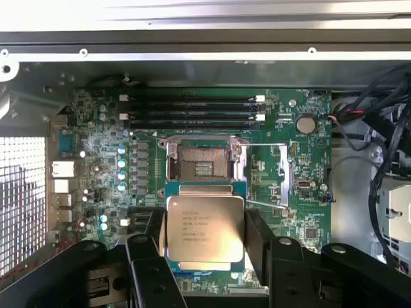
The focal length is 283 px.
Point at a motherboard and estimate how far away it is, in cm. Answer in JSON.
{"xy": [95, 179], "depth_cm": 32.4}
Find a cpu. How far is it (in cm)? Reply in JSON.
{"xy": [205, 227], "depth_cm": 14.1}
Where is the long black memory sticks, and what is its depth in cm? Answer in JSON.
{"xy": [188, 111], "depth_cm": 31.7}
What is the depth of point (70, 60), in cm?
16.9
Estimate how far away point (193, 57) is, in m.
0.167
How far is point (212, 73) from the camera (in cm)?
25.5
